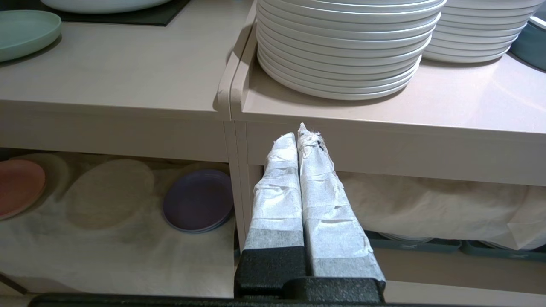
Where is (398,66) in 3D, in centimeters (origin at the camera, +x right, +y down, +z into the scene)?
(14.8, -10.4, 32.5)

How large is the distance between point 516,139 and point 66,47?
0.663 m

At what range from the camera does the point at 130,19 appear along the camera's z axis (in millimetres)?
525

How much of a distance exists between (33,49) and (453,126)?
0.602m

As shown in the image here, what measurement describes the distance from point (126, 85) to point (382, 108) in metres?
0.337

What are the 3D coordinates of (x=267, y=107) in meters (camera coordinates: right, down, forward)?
(-0.009, -0.056, 0.338)

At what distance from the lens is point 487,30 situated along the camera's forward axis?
14.99 inches

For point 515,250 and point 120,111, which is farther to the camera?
point 515,250

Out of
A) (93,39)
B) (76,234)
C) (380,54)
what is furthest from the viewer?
(76,234)

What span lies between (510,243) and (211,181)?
0.799 meters

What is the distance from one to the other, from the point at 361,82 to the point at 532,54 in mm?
315

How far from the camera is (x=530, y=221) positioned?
2.127 ft

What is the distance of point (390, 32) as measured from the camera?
28.7 centimetres

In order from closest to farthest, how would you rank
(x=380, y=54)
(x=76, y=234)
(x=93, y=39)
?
(x=380, y=54), (x=93, y=39), (x=76, y=234)

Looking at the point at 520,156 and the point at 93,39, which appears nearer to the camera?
the point at 520,156

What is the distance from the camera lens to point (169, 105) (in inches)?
13.37

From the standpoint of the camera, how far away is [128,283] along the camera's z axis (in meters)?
0.705

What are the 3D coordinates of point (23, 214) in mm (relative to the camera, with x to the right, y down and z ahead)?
(-645, 158, 693)

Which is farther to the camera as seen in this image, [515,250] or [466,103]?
[515,250]

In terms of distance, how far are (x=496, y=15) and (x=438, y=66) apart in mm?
88

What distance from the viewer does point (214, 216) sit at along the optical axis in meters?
0.672

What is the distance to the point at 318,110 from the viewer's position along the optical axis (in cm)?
33.7

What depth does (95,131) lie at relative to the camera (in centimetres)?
36.6
